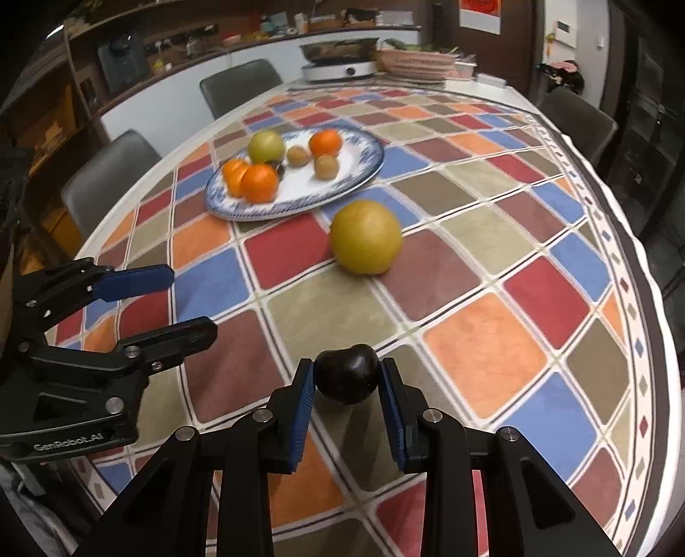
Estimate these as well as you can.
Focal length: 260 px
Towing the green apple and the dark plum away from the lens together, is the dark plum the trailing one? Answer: yes
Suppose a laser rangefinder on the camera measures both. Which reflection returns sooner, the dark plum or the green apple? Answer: the dark plum
